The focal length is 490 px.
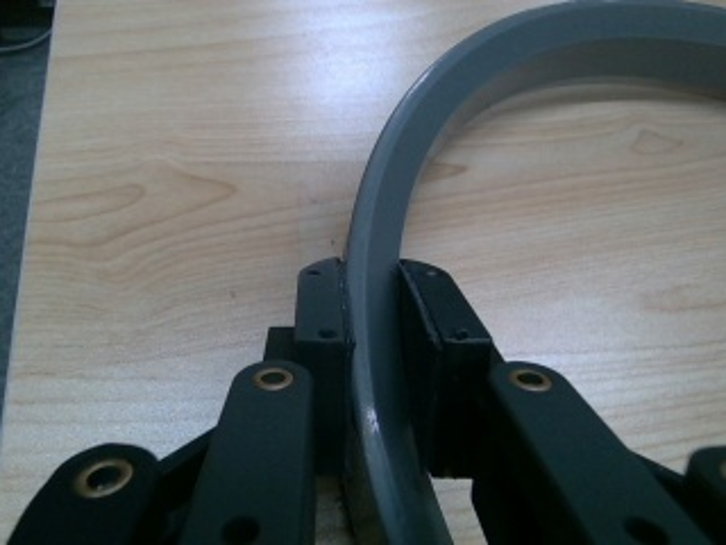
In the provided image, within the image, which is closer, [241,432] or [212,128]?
[241,432]

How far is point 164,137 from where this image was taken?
147mm

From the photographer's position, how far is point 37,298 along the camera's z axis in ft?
0.38

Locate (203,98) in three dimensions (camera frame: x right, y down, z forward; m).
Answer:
(-0.052, -0.057, 0.157)

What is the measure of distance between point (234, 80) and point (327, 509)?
0.451 ft

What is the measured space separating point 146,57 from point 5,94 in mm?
1133

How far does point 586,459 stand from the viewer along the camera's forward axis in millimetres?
57

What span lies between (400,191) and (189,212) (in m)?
0.06

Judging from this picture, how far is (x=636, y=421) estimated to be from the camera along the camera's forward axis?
0.12 m

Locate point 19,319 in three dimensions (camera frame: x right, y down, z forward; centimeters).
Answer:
(-8.2, 1.1, 11.1)

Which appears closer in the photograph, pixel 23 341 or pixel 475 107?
pixel 23 341

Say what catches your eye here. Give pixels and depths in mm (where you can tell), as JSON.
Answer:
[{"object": "wooden table", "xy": [187, 171], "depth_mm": 141}, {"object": "grey ring", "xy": [380, 228]}]

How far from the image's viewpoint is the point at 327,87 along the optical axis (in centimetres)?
16.9

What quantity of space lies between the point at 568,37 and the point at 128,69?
0.14m

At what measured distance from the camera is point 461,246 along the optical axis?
5.66 inches

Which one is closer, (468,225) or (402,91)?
(468,225)

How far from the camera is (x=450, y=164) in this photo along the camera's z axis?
159 millimetres

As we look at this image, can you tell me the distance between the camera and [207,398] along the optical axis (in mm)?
110
